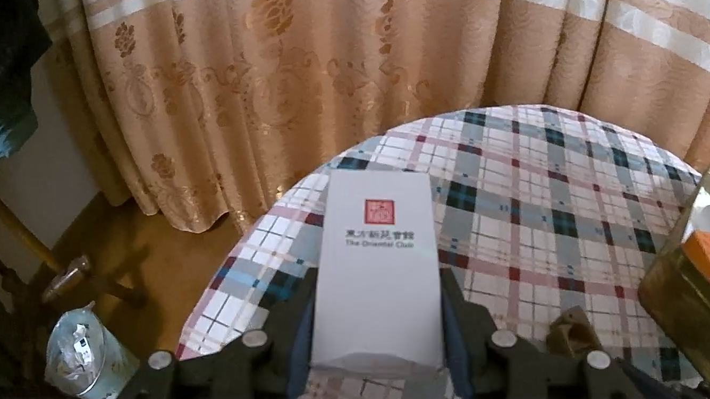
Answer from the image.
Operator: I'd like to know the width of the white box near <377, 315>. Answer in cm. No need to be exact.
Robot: Around 4 centimeters.
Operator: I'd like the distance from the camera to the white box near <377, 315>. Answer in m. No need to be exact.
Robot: Around 0.09 meters.
